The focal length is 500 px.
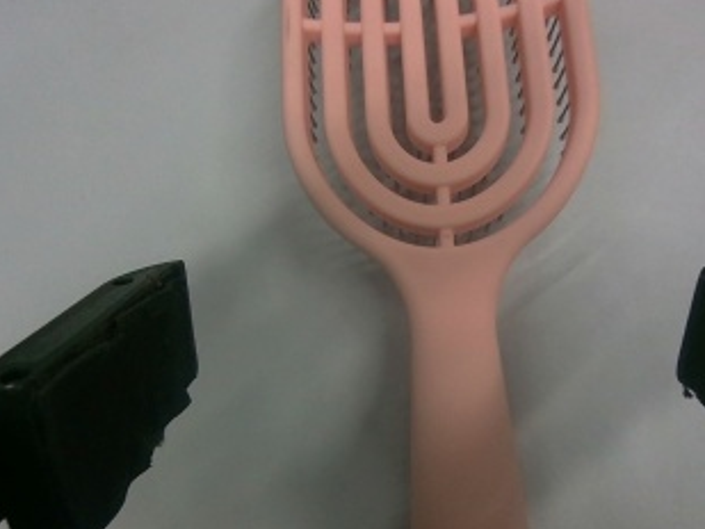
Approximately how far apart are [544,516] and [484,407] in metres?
0.043

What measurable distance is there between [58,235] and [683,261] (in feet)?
0.615

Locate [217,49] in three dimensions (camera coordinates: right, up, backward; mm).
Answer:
(-45, 72, -169)

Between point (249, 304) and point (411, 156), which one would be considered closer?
point (411, 156)

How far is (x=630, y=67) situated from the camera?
0.464 ft

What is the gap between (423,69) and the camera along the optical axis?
0.118 m

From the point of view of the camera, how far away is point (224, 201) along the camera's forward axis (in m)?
0.157

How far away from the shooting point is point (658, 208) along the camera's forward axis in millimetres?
132

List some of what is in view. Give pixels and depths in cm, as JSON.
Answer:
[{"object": "brush", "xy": [441, 217], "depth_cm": 11.4}]

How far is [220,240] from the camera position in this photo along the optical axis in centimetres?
15.4

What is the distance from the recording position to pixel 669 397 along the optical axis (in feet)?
0.400

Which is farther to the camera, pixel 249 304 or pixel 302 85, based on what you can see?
pixel 249 304

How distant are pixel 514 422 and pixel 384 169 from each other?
7.4cm

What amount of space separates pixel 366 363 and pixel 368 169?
0.053m

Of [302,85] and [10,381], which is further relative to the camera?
[302,85]

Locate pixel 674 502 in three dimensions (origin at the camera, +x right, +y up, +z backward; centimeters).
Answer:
(8.0, -6.0, -11.7)

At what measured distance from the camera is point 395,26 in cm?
12.1

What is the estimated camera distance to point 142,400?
0.251ft
